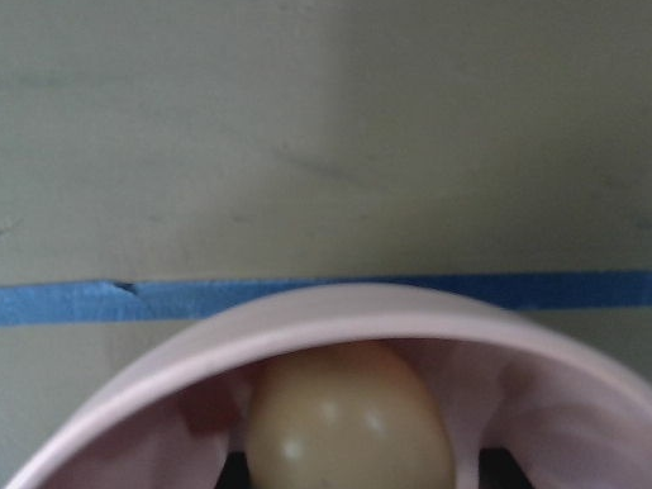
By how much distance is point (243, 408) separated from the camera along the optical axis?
139 mm

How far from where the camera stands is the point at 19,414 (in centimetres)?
14.4

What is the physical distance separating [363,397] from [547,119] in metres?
0.07

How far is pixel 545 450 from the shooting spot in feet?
0.48

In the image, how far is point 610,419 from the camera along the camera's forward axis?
0.14 metres

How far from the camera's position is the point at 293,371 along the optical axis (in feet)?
0.41

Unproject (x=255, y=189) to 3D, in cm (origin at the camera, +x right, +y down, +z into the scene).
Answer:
(-1.5, -1.2, 12.4)

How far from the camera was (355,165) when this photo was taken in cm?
12.4

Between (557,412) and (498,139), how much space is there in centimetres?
6.8

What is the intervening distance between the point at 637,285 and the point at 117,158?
122mm

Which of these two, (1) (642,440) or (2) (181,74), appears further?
(1) (642,440)

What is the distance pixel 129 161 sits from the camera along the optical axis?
0.12m

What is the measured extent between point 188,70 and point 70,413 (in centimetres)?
8.9

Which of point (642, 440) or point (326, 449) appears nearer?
point (326, 449)

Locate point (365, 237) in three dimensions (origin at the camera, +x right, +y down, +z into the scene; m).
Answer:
(0.009, -0.002, 0.130)

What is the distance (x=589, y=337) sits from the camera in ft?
0.47

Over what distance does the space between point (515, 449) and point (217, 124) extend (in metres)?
0.11

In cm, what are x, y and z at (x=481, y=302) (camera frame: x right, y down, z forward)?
(3.6, 1.3, 13.6)

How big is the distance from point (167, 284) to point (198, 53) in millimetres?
50

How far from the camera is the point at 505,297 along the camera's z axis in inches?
5.44
